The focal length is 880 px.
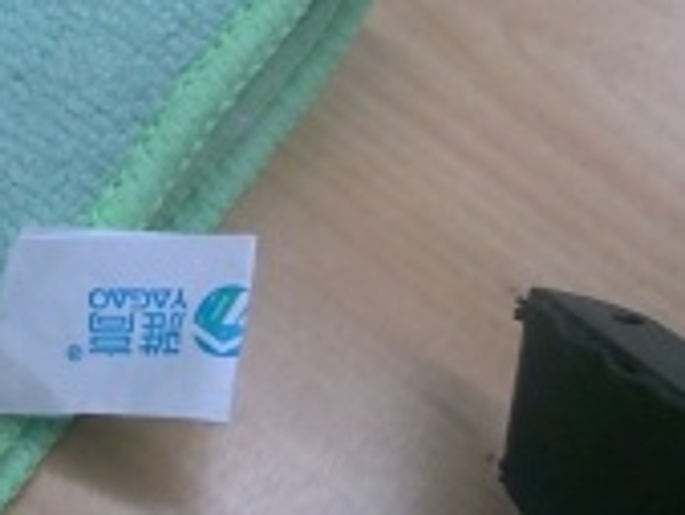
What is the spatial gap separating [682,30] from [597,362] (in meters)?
0.09

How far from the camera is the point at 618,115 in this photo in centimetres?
14.6

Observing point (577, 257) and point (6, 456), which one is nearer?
point (6, 456)

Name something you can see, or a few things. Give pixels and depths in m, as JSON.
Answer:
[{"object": "white label", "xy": [115, 326], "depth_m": 0.084}]

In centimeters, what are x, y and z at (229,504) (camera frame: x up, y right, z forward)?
(-3.0, -1.4, 10.4)

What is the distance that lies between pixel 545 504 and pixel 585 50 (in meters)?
0.08

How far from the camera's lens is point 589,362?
0.280 ft

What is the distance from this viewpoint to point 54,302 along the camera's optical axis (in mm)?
84

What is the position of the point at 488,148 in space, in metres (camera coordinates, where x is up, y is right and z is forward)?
(0.016, 0.020, 0.138)

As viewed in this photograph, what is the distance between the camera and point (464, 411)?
117mm

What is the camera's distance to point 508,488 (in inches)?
4.39

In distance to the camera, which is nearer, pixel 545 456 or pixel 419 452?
pixel 545 456

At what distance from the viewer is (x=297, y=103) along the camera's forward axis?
127 mm

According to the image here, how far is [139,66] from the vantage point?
9.4cm

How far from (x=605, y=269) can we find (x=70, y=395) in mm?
79

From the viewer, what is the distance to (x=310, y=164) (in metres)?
0.13

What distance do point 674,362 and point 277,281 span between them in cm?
5.2
